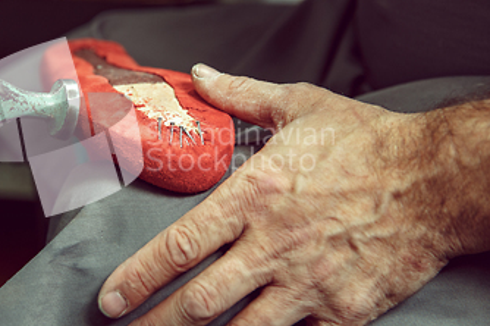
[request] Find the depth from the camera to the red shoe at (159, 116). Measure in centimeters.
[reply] 37.9
